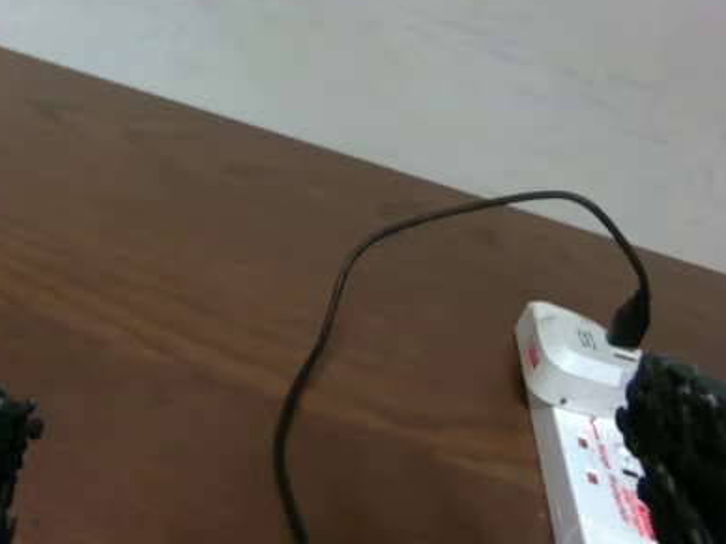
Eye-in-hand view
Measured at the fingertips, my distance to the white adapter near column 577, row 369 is 269 millimetres.
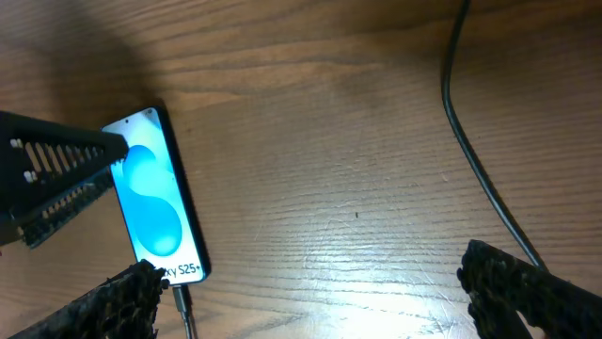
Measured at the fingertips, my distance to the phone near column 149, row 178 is 218 millimetres.
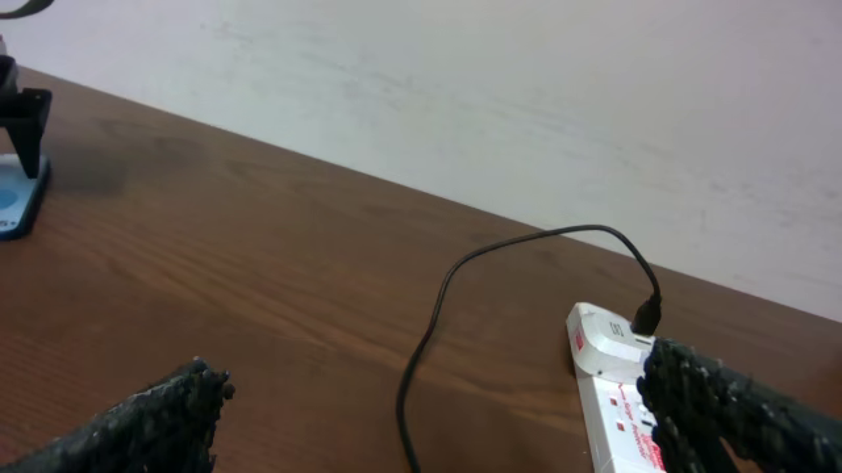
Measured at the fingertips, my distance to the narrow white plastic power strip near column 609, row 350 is 269 millimetres.
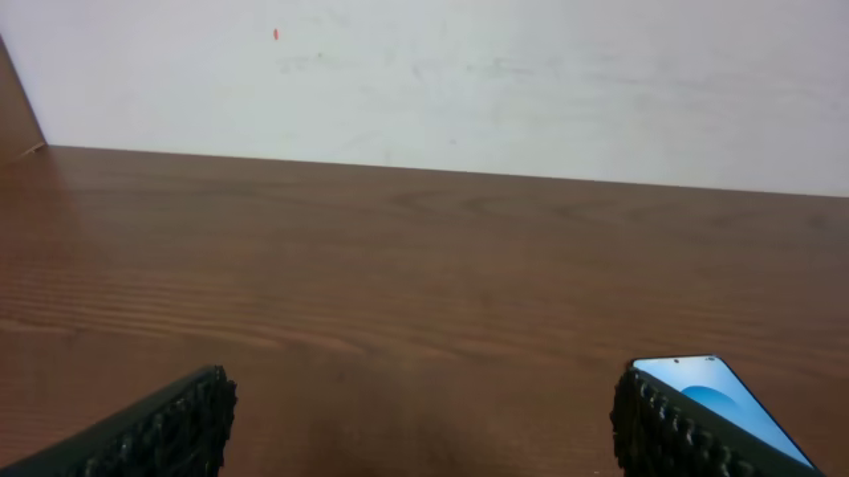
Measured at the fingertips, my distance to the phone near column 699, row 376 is 294 millimetres.
